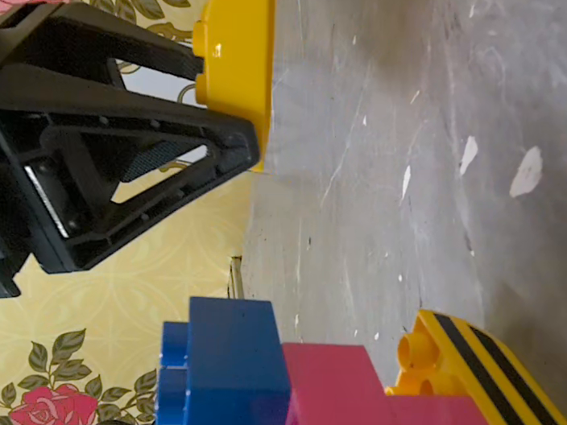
**How far into the scene is the spot at pixel (550, 7), counting from the camera?**
The z-distance from the camera to the spot at pixel (550, 7) is 11.8 centimetres.

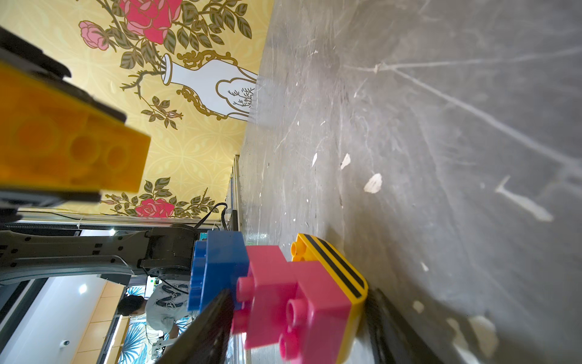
**How far into the scene is the spot at pixel (142, 101), counting from the camera?**
The z-distance from the camera to the spot at pixel (142, 101) is 47.1 centimetres.

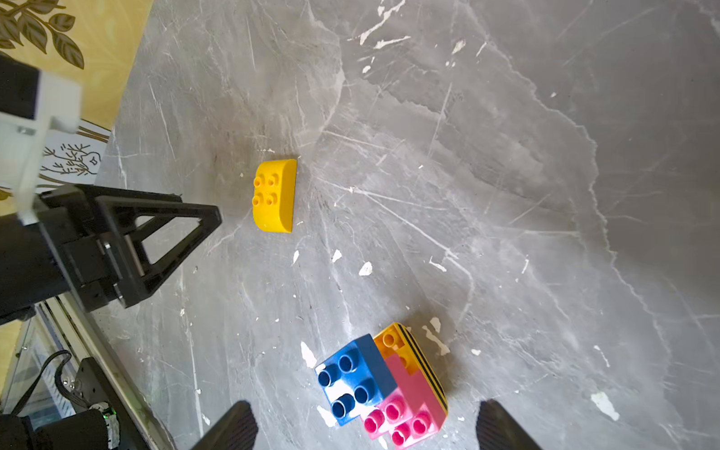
**How far into the scene is the spot at pixel (543, 265), counting from the camera?**
The z-distance from the camera to the spot at pixel (543, 265) is 19.0 centimetres.

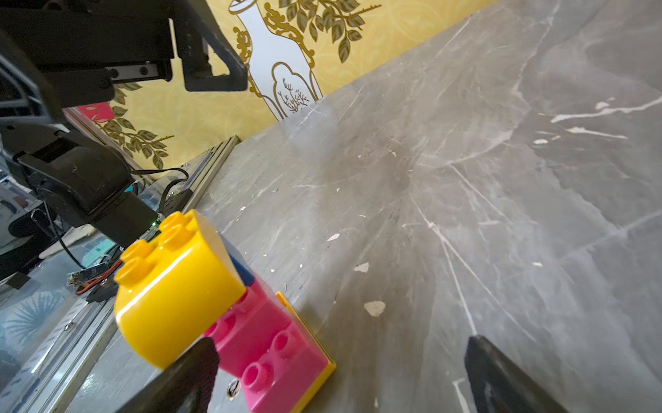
**How far into the scene is the spot at pixel (601, 383), counting from the camera?**
The z-distance from the camera to the spot at pixel (601, 383) is 8.3 centimetres.

